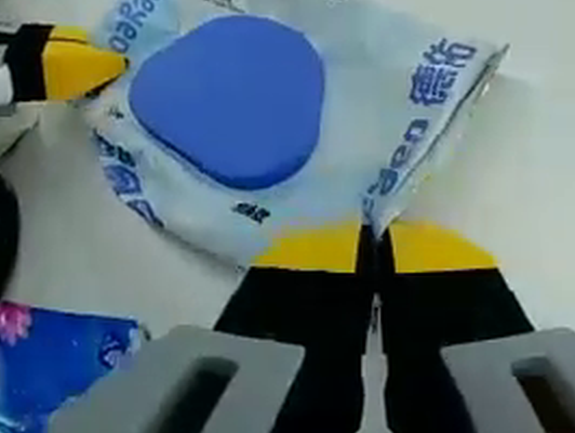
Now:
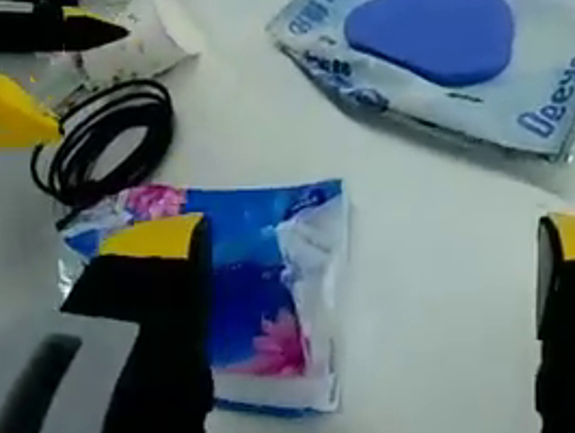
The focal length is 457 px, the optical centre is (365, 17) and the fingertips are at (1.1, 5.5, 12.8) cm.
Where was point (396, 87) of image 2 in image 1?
[172, 198]
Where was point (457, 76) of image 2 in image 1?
[246, 177]
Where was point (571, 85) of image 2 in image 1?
[380, 195]
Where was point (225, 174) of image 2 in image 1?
[56, 289]
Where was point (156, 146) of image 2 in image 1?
[4, 250]
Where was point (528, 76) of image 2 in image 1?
[336, 173]
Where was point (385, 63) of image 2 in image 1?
[165, 156]
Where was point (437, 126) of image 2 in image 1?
[217, 257]
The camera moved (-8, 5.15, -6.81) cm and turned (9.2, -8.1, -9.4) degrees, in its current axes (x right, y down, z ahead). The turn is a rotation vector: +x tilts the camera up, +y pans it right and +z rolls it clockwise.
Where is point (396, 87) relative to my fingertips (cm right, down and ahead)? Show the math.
Same point in image 1: (172, 198)
Lens distortion: too large to triangulate
Depth by eye ≈ 21.3 cm
Right of the camera = (x − centre x) × depth ÷ focal length = (396 − 365) × 21.3 ÷ 457 = 1.4 cm
Down from the camera = (y − centre y) × depth ÷ focal length = (87 − 17) × 21.3 ÷ 457 = 3.3 cm
From the fingertips = (right, down, depth) − fingertips = (1.4, 3.3, 21.3) − (1.1, 5.5, 12.8) = (0.3, -2.2, 8.5) cm
Would closing now pinch that exact spot? no
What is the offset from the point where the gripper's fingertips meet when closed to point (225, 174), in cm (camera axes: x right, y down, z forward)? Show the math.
Same point in image 1: (56, 289)
Lens distortion: too large to triangulate
Depth by eye ≈ 22.8 cm
Right of the camera ≈ -7.5 cm
Down from the camera ≈ 8.5 cm
From the fingertips = (right, down, depth) − fingertips = (-7.5, 8.5, 22.8) − (1.1, 5.5, 12.8) = (-8.6, 3.0, 10.0) cm
Would closing now pinch that exact spot? no
